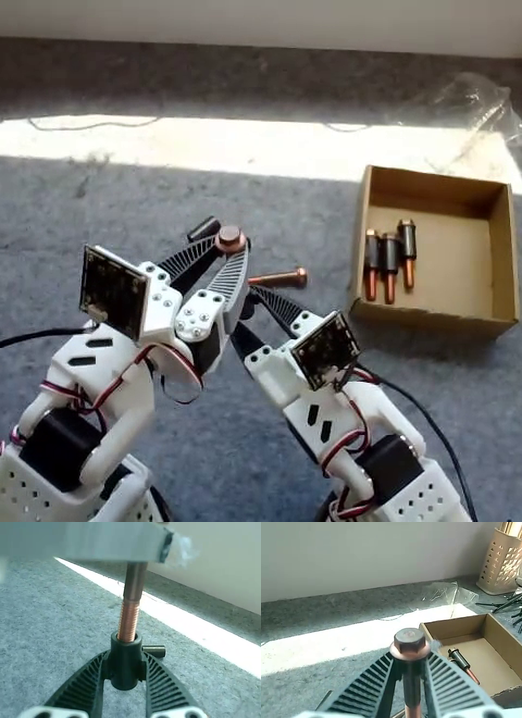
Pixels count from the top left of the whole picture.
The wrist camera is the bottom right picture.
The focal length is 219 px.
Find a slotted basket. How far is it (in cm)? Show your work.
Location: (513, 552)
Edge pixels: (493, 594), (512, 537)
Size in pixels = √((512 − 493)² + (594 − 537)²) = 60 px
Physical size ≈ 15.3 cm
Depth = focal length × physical size / size in pixels = 219 × 15.3 / 60 = 55.8 cm
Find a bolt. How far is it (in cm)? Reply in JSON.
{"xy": [409, 645], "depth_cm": 10.8}
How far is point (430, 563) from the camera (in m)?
0.582
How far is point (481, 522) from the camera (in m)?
0.586
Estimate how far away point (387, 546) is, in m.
0.494
